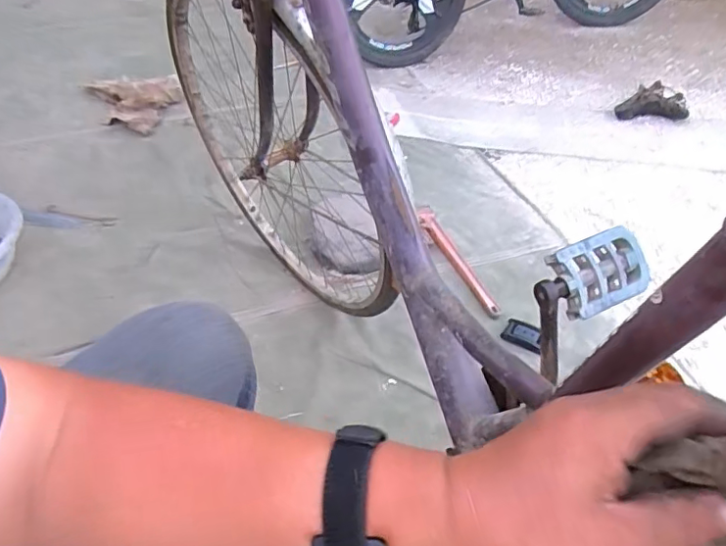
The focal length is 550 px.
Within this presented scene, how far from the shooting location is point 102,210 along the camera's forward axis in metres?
1.426

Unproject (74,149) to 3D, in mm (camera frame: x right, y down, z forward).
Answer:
(-834, -358, 1624)

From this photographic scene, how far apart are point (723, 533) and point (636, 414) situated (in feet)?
0.190

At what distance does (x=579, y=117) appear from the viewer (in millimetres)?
1575

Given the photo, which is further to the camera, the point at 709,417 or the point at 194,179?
the point at 194,179

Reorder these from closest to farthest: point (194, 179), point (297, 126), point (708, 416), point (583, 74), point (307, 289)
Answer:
point (708, 416)
point (297, 126)
point (307, 289)
point (194, 179)
point (583, 74)

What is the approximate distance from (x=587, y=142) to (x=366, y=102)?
1.145 meters

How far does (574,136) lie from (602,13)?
2.337 ft

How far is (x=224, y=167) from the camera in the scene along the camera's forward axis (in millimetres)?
1209

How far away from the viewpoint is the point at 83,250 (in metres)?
1.287

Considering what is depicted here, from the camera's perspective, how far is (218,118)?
1.116 meters

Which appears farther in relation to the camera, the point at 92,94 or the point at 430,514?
the point at 92,94

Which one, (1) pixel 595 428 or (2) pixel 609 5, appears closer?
(1) pixel 595 428

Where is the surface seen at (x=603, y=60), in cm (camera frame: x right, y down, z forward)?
(78.0, -69.1, 177.6)

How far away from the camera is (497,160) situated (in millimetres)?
1473

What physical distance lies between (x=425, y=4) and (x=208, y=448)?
170.4cm

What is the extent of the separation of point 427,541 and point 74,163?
1.655 m

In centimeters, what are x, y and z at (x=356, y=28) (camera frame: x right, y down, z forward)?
(-2.1, -78.1, 177.2)

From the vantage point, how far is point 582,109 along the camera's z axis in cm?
159.2

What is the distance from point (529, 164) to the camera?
145.5cm

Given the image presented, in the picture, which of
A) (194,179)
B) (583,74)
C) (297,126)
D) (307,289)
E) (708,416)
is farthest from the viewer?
(583,74)

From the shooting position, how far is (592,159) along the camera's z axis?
4.745 ft
